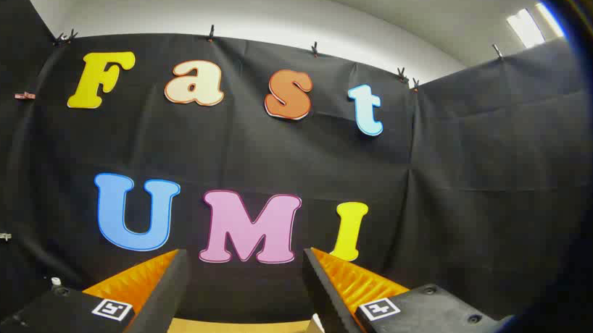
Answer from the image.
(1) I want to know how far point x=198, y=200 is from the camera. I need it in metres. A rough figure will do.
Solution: 0.73m
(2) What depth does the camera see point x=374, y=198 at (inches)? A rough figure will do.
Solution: 38in
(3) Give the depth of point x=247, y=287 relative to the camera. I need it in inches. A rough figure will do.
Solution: 30in
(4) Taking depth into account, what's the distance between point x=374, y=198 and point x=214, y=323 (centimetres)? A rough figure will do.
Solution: 87cm
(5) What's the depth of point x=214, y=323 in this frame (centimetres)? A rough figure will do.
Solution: 69cm
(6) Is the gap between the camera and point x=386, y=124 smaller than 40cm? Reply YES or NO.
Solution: NO
